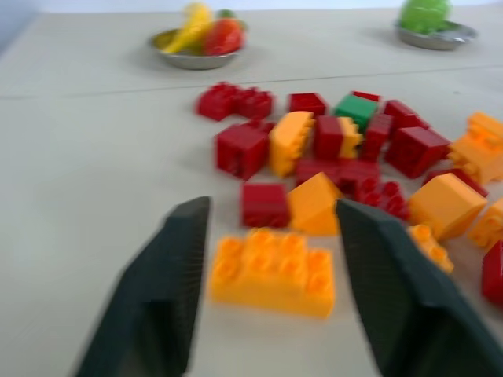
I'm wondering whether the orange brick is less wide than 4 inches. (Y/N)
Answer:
Y
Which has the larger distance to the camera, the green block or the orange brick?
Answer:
The green block
